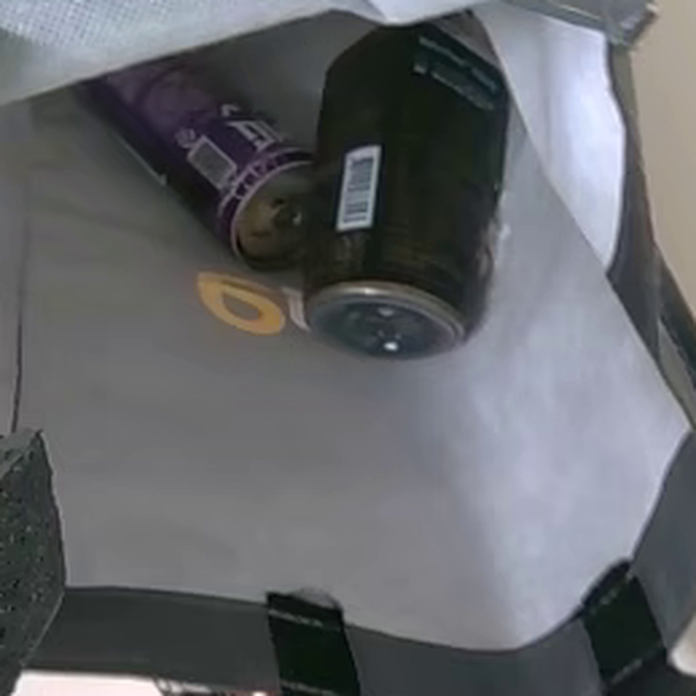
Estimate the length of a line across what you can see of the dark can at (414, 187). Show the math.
Physical size: about 6.7 cm
Endpoints: (318, 177), (497, 196)
Size in pixels = sqrt((497 - 318)^2 + (196 - 177)^2) = 180 px
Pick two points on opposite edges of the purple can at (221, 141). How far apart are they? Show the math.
Physical size: about 4.7 cm
Endpoints: (174, 189), (252, 111)
Size in pixels = sqrt((252 - 174)^2 + (189 - 111)^2) = 110 px
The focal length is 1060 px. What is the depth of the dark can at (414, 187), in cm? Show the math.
Distance from the camera = focal length * physical size / size in pixels = 1060 * 6.7 / 180 = 39.5 cm
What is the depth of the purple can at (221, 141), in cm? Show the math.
Distance from the camera = focal length * physical size / size in pixels = 1060 * 4.7 / 110 = 45.3 cm
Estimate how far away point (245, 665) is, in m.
0.287
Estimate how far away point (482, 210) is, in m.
0.400
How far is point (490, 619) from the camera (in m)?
0.357
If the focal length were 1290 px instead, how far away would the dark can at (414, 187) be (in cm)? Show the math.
Distance from the camera = focal length * physical size / size in pixels = 1290 * 6.7 / 180 = 48.0 cm
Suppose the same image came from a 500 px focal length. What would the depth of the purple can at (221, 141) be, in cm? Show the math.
Distance from the camera = focal length * physical size / size in pixels = 500 * 4.7 / 110 = 21.4 cm
